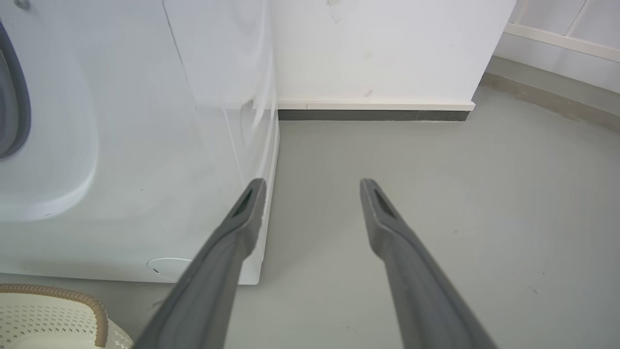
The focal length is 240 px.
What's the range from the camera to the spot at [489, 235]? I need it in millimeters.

538

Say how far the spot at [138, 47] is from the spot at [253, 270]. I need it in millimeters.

349

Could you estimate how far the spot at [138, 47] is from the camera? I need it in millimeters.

145

